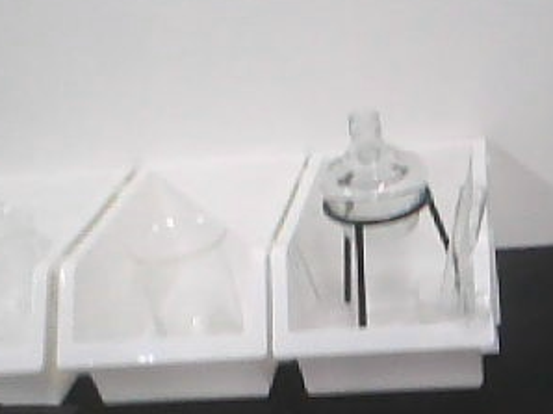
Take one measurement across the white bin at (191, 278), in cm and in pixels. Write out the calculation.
Actual span ~ 15.1 cm
Edge pixels: (62, 278), (266, 278)
Span in the image = 266 - 62 = 204 px
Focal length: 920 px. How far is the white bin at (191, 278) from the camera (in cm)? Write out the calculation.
Distance from the camera = focal length * actual span / span in the image = 920 * 15.1 / 204 = 68.1 cm
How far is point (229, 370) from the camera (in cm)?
66.7
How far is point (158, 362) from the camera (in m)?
0.64
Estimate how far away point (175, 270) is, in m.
0.68
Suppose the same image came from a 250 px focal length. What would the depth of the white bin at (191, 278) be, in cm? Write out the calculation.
Distance from the camera = focal length * actual span / span in the image = 250 * 15.1 / 204 = 18.5 cm
